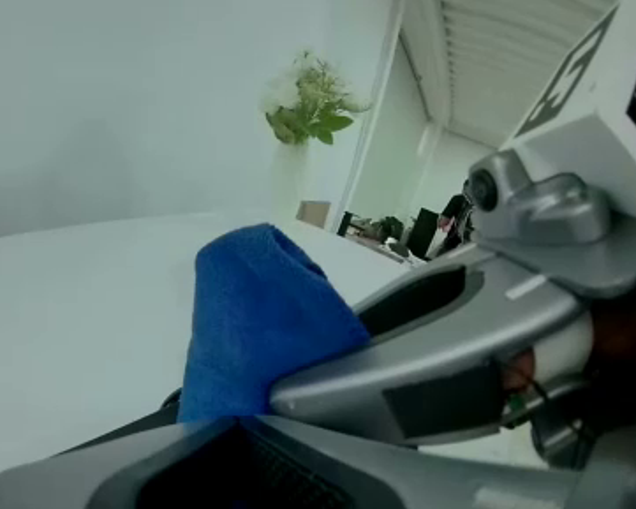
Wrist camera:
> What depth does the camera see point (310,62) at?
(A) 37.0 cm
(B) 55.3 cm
(A)
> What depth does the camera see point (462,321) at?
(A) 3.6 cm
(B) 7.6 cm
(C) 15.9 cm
(B)
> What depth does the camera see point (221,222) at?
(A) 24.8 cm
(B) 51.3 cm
(B)
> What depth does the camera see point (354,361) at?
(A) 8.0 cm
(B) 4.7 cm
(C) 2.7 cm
(A)
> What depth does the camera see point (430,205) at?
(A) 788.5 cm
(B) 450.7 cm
(B)
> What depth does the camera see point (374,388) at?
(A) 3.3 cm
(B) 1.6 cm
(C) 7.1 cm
(C)
